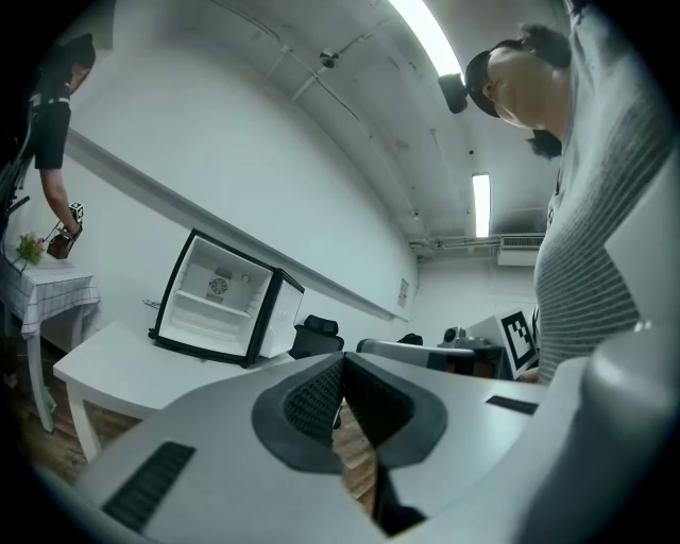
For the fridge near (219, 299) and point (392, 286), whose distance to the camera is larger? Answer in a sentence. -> That's point (392, 286).
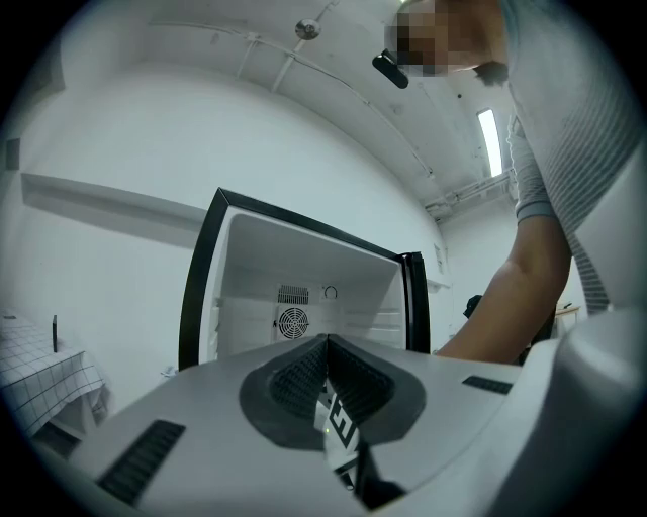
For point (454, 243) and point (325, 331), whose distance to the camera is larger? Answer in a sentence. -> That's point (454, 243).
